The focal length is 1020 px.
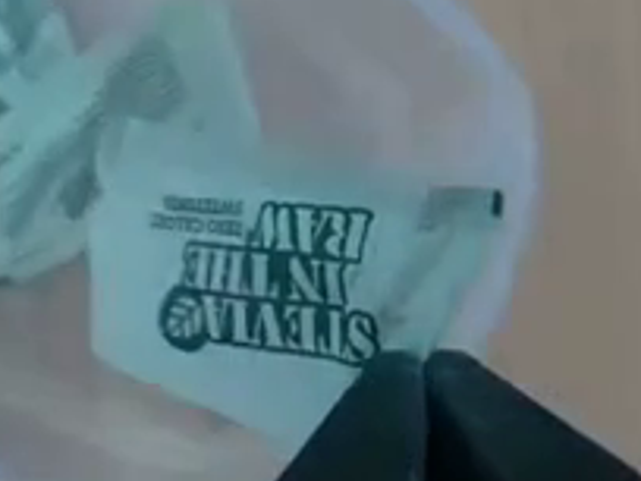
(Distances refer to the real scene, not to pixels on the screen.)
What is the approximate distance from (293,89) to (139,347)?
0.057 meters

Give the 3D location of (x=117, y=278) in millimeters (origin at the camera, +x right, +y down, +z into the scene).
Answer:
(-37, 7, 186)

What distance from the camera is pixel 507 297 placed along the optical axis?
0.205 metres

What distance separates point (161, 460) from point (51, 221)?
4.9 centimetres

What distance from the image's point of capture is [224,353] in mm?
189

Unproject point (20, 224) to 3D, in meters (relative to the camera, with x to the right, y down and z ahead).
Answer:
(-0.053, -0.003, 0.178)

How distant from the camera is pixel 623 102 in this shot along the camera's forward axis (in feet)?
0.696

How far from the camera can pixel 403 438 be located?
8.3 cm

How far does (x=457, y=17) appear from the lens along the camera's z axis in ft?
0.671

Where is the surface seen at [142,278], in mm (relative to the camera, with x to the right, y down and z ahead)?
(-32, 7, 186)

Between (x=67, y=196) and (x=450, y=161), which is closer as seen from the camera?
(x=67, y=196)

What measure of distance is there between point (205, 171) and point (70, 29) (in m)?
0.036

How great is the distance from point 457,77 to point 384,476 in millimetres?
140

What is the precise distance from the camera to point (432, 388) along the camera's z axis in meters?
0.096

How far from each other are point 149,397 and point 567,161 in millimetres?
96

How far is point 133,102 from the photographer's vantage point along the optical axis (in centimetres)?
18.2

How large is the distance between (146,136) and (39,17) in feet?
0.093

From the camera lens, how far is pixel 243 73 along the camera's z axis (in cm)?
19.4

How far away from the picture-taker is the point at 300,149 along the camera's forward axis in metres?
0.196
